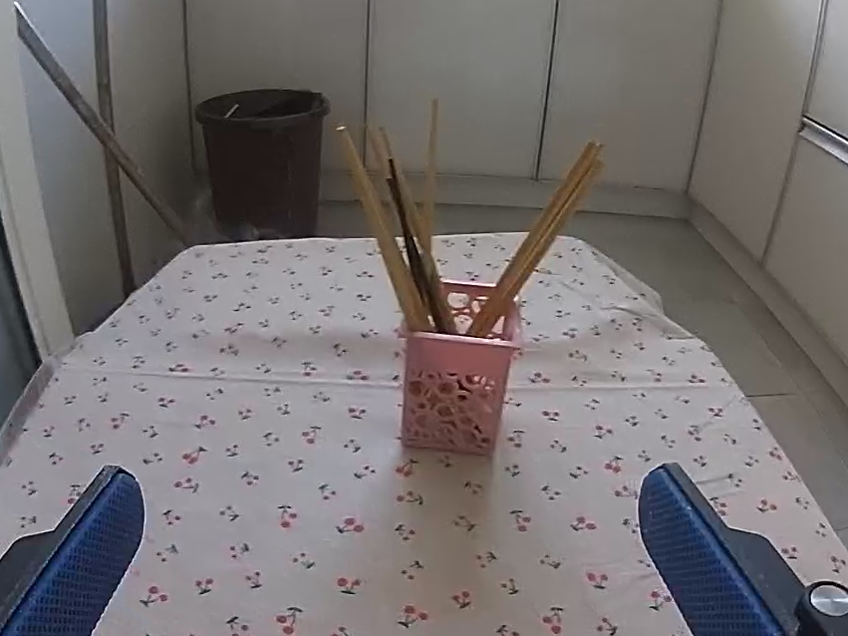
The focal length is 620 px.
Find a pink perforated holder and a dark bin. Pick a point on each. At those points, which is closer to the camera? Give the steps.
Pink perforated holder: pixel (455, 396), depth ≈ 40.8 cm
Dark bin: pixel (261, 161), depth ≈ 108.2 cm
Depths: 40.8 < 108.2
Answer: pink perforated holder
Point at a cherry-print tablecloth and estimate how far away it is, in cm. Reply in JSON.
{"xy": [246, 451], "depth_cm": 42.5}
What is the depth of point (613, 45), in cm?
123.1
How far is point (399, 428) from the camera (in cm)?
45.3
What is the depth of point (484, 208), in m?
1.45
